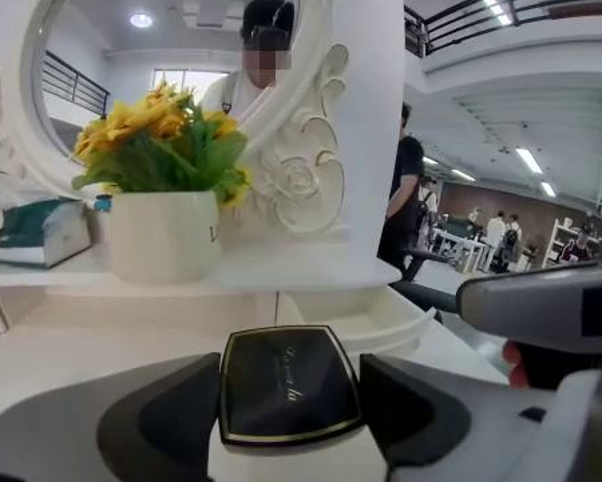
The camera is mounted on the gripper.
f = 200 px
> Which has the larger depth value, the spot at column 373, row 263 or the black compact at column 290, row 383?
the spot at column 373, row 263
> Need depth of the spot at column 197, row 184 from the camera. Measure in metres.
0.165 m
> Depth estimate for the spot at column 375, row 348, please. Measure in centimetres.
15.4 cm
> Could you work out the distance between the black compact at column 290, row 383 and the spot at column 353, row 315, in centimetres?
21.1 cm
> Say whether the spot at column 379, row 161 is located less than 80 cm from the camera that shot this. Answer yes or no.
yes
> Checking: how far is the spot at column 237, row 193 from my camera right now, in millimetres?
258 mm
